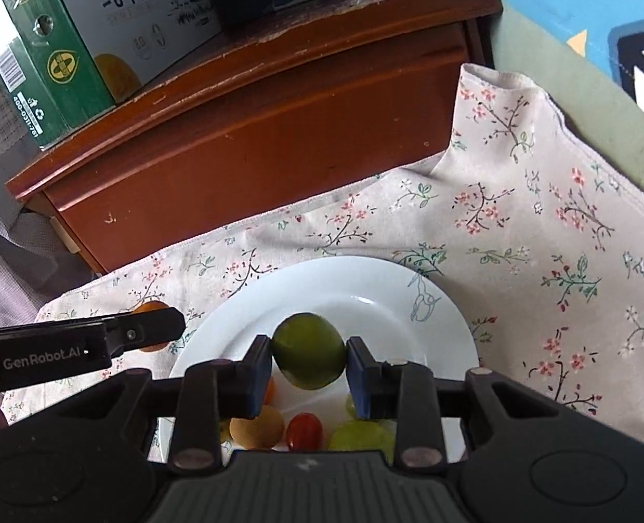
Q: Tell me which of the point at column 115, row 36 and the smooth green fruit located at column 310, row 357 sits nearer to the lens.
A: smooth green fruit located at column 310, row 357
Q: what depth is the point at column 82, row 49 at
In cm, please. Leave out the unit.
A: 22.9
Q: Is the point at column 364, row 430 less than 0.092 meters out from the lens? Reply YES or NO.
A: NO
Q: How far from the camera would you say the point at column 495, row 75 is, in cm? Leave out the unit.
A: 23.0
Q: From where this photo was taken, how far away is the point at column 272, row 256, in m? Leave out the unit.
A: 0.322
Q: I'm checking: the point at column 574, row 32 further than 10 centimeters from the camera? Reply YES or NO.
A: YES
